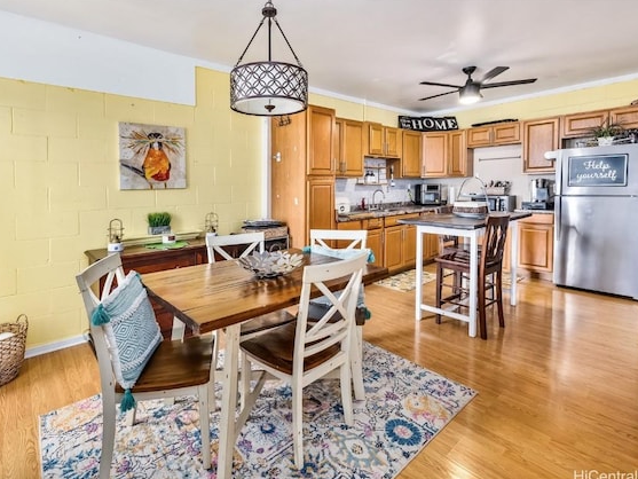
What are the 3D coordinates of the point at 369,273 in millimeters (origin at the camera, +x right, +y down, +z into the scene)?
(286, 194, 2166)

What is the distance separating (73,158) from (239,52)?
1755 mm

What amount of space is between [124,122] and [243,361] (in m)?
2.37

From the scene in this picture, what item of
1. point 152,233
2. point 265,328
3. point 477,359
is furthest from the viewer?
point 152,233

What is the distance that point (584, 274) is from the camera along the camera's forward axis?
4458 millimetres

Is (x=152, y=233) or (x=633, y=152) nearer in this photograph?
(x=152, y=233)

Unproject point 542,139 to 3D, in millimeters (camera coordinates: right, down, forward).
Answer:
(2936, -1324, 5075)

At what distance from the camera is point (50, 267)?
113 inches

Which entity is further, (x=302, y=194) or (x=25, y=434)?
(x=302, y=194)

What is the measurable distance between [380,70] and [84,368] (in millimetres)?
3981

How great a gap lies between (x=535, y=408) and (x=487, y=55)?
3187 mm

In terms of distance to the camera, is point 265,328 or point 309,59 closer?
point 265,328

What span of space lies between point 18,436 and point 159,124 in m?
2.56

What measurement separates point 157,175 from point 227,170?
76cm

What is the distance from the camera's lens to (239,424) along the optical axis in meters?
1.77

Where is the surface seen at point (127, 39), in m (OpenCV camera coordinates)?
(-1.63, -1.70, 3.10)

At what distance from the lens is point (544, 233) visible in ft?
16.1

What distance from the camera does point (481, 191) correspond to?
19.7 feet

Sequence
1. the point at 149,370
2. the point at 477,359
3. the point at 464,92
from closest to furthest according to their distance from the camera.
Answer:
the point at 149,370 < the point at 477,359 < the point at 464,92

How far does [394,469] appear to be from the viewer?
172cm

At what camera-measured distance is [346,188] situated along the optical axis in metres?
5.48

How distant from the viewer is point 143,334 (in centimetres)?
172

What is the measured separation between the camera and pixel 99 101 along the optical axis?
118 inches
